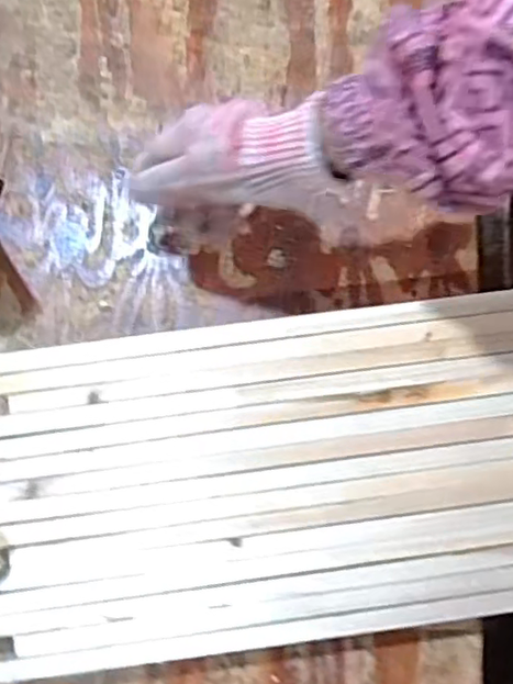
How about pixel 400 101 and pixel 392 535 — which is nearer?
pixel 400 101

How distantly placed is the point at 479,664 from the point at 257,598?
17.8 centimetres

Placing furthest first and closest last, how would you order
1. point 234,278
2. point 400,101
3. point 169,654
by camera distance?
1. point 234,278
2. point 169,654
3. point 400,101

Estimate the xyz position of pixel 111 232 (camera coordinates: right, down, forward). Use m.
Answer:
(-0.120, -0.088, 0.581)

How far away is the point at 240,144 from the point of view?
0.435 metres

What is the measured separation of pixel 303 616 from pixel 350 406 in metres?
0.154

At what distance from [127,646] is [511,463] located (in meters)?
0.305

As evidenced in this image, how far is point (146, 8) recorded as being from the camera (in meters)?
0.616

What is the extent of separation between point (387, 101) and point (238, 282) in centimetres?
21.8

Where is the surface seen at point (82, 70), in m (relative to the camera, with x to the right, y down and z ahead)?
(-0.146, -0.226, 0.605)

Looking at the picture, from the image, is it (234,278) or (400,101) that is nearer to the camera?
(400,101)

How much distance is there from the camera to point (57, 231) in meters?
0.584

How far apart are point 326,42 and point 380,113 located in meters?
0.245

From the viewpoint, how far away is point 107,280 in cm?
57.0

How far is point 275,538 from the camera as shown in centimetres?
48.7

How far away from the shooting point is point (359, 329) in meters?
0.513

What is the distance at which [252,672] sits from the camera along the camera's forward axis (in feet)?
1.644

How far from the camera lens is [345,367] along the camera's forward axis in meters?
0.508

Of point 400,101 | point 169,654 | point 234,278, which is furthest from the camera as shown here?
point 234,278

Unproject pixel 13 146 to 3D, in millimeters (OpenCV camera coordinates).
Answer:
(-203, -161, 594)

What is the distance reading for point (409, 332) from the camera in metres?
0.511

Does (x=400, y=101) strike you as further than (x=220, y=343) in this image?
No
